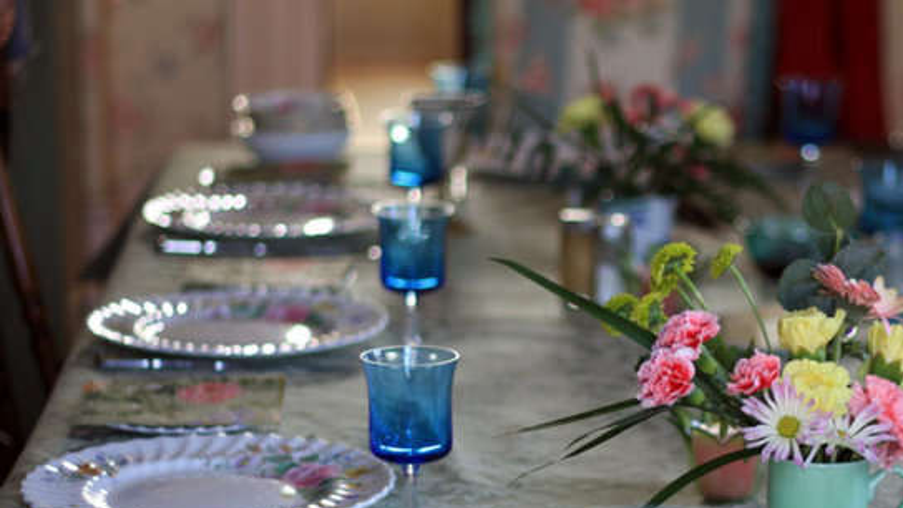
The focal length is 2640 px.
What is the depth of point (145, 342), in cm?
227.1
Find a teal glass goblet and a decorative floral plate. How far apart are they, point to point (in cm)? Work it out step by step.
Teal glass goblet: at (410, 432), depth ≈ 175.4 cm
Decorative floral plate: at (208, 483), depth ≈ 191.2 cm
Gap across the image ≈ 16.6 cm
Depth gap = 191.2 − 175.4 = 15.8 cm
Straight-line distance = √(gap across the image² + depth gap²) = √(16.6² + 15.8²) = 22.9 cm
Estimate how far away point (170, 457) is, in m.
1.955
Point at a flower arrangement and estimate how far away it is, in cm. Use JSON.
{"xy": [767, 381], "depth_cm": 166.6}
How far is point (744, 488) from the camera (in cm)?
194.1
